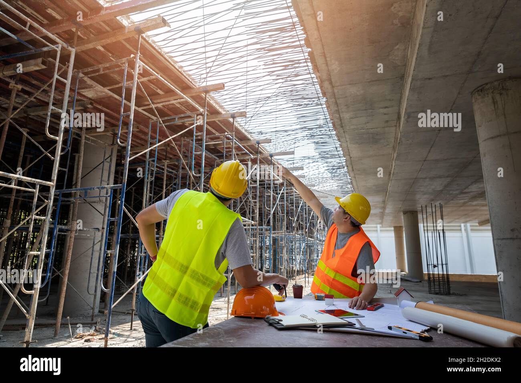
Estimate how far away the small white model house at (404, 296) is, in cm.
290.6
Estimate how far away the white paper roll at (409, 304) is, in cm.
252.1
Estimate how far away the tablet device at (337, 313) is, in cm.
242.0
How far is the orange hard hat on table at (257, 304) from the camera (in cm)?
226.0
